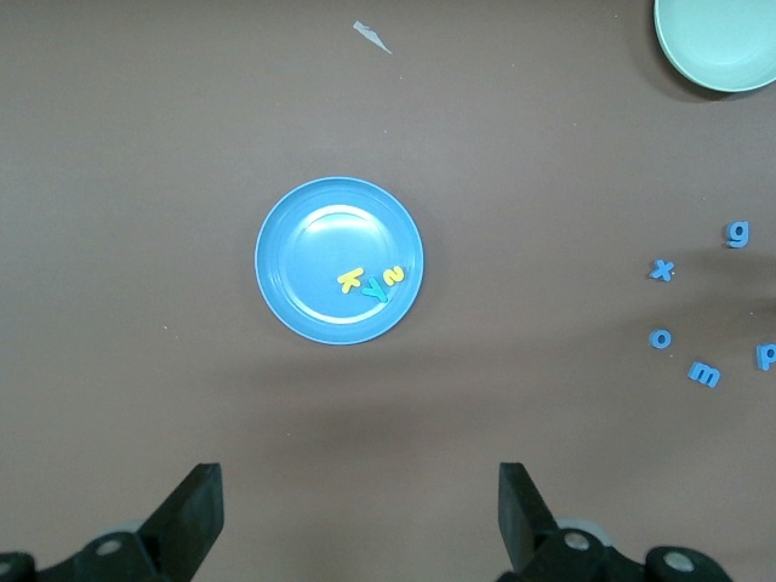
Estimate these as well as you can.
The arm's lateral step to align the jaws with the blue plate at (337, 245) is 0.056 m left.
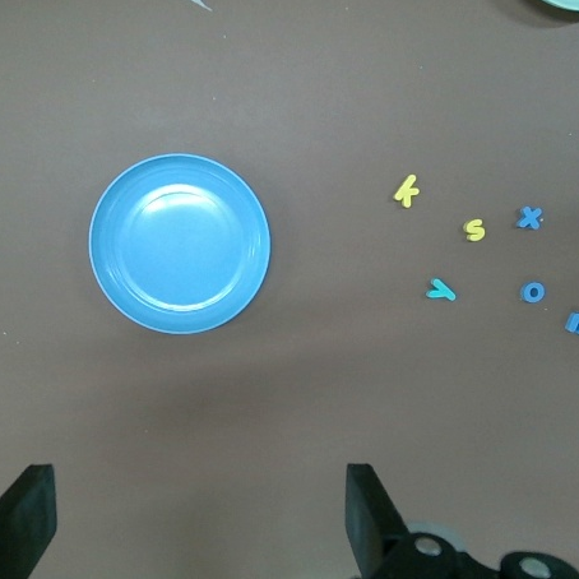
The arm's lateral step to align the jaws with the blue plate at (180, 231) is 0.050 m left.
